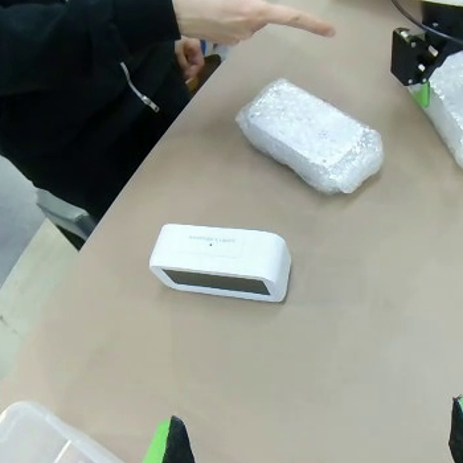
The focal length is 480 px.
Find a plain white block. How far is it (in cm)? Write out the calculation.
Pixel: (222, 262)
Edge pixels: (152, 252), (290, 269)
Span in pixels = sqrt((290 - 152)^2 + (269 - 252)^2) = 139 px
True span: about 13.9 cm
Depth = focal length * true span / span in pixels = 480 * 13.9 / 139 = 48.0 cm
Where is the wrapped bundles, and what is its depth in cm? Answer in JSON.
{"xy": [311, 138], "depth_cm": 50.6}
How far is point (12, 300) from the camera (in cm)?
163.3
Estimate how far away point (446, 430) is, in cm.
42.8
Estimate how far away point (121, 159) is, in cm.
70.9
